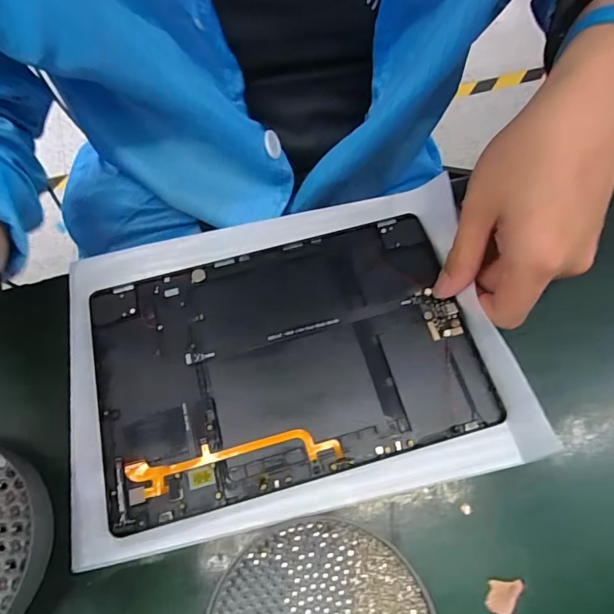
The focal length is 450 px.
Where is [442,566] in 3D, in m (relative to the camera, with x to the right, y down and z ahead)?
(0.074, 0.142, 0.247)

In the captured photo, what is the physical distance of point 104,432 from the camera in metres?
0.270

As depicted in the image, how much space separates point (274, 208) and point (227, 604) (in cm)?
27.4

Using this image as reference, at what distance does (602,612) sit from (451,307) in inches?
7.05

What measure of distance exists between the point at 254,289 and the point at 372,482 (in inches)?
5.70

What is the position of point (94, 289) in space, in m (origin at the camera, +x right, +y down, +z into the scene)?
(-0.147, -0.012, 0.311)

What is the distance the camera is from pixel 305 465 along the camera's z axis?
0.861 ft

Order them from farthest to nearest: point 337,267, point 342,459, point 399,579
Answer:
point 337,267 → point 342,459 → point 399,579

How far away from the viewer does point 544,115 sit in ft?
0.786

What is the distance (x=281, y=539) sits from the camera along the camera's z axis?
0.244 meters

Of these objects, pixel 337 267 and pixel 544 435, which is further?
pixel 337 267

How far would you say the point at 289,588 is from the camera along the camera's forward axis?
0.771 ft

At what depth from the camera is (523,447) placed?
0.860 feet

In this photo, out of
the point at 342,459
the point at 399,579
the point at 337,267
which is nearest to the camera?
the point at 399,579

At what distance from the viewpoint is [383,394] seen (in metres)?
0.280

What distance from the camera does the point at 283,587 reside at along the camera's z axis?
23.5cm

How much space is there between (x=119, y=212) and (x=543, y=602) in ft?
1.399

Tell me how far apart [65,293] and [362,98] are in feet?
0.853

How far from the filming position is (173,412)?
0.278 metres

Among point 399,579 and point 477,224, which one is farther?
point 477,224

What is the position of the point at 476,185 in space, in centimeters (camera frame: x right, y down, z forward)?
(10.0, -7.2, 26.8)

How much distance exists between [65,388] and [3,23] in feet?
0.672

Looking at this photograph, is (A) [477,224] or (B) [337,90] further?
(B) [337,90]
